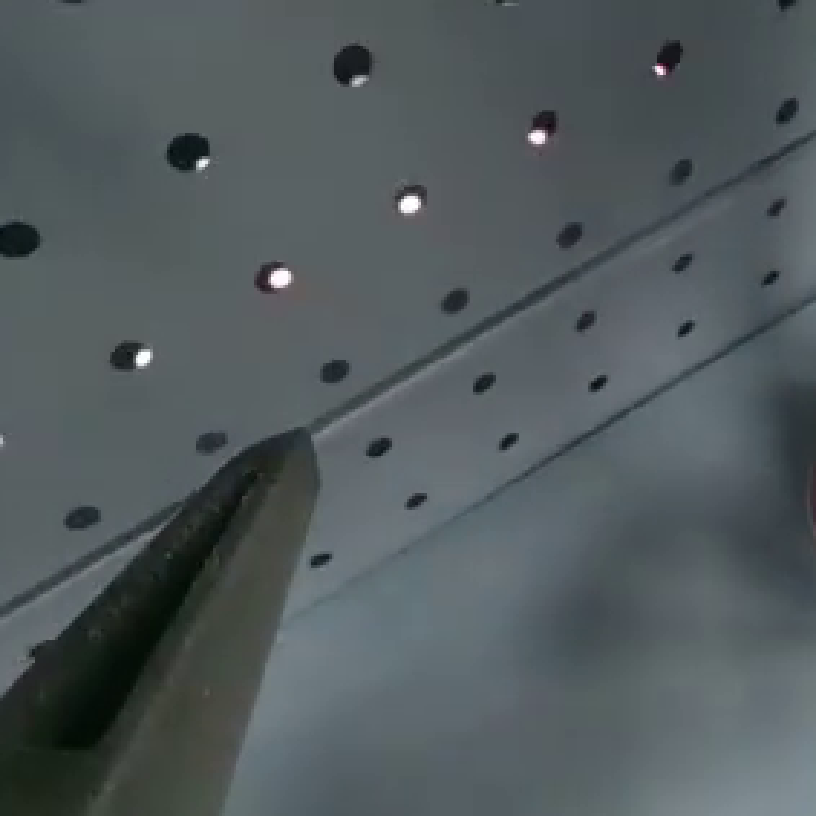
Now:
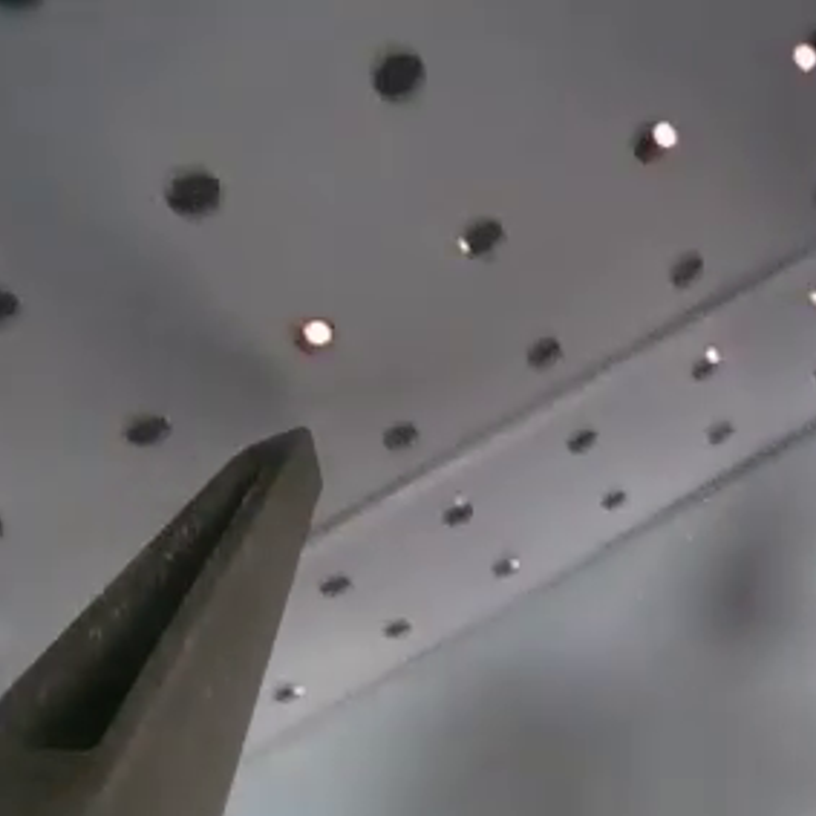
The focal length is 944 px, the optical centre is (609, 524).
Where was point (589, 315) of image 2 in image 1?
[492, 270]
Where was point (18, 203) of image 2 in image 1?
[53, 153]
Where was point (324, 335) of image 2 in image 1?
[284, 281]
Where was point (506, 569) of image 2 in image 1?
[416, 503]
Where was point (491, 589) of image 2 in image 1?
[403, 522]
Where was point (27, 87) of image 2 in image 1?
[73, 60]
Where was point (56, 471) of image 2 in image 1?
[49, 391]
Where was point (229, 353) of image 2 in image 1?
[202, 290]
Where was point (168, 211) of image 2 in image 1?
[167, 165]
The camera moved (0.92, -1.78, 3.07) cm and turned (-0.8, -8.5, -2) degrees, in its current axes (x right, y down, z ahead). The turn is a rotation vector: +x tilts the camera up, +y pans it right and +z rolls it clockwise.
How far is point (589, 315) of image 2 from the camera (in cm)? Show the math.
In image 1: (492, 270)
Lens distortion: small
Without the rotation = (492, 270) rotated by (0.8, 8.5, 2) degrees = (642, 256)
Disparity in y = 256 − 315 = -59 px
Pixels from centre = 256 − 524 = -268 px
Depth = (focal length × move down − pixels from centre × move ahead) / disparity = (944 × (-1.78) − (-268) × 3.07) / (-59) = (-1680.32 − (-822.76)) / (-59) = -857.56 / (-59) = 14.5 cm
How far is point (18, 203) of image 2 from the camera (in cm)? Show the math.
In image 1: (53, 153)
Lens distortion: small
Without the rotation = (53, 153) rotated by (0.8, 8.5, 2) degrees = (237, 149)
Disparity in x = 237 − 18 = 219 px
Pixels from centre = 237 − 609 = -372 px
Depth = (focal length × move right − pixels from centre × move ahead) / disparity = (944 × 0.92 − (-372) × 3.07) / 219 = (868.48 − (-1142.04)) / 219 = 2010.52 / 219 = 9.2 cm
